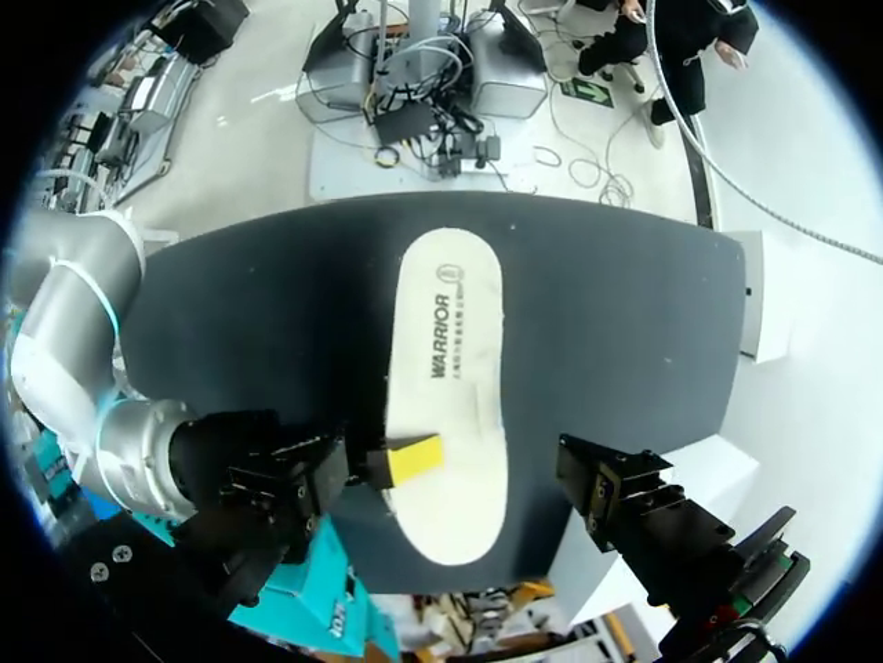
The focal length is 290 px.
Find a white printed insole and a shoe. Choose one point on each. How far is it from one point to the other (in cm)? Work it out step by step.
White printed insole: at (449, 510), depth ≈ 18.0 cm
Shoe: at (657, 137), depth ≈ 93.8 cm
Offset across the image ≈ 158.6 cm
Depth offset = 93.8 − 18.0 = 75.8 cm
Total distance = √(offset across the image² + depth offset²) = √(158.6² + 75.8²) = 175.8 cm
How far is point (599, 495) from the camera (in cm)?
6.8
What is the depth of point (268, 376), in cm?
30.3
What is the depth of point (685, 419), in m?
0.375
